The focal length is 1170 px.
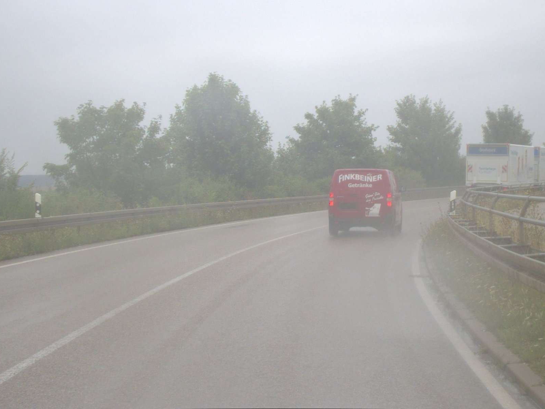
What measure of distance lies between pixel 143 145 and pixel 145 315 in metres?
29.9

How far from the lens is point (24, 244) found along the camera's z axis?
931 inches

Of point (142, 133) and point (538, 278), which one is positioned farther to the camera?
point (142, 133)

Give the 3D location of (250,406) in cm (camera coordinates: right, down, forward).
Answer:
(-15, 138, 806)

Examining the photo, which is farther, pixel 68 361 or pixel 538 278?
pixel 538 278

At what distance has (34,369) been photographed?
944cm

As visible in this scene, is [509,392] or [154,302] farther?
[154,302]

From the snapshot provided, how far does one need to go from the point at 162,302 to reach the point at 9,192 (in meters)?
23.0

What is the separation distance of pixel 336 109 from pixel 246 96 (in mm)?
19177

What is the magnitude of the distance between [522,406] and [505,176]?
198ft

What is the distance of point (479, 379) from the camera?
907cm

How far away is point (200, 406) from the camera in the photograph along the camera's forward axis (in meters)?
8.07

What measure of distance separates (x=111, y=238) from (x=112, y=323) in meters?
17.6

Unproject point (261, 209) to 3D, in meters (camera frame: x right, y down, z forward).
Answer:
(-0.47, 0.19, 49.68)

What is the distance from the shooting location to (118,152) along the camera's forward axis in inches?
1691

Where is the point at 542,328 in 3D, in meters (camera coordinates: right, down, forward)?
(2.34, 1.07, 10.14)

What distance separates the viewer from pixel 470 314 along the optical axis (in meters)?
13.0

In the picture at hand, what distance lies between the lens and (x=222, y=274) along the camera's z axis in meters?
19.1

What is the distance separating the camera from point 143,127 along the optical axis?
4385 centimetres

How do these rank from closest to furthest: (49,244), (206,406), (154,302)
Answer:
(206,406), (154,302), (49,244)

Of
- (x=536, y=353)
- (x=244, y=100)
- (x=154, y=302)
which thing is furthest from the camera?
(x=244, y=100)

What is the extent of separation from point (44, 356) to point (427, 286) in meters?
8.36

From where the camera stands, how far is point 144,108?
43.9 m
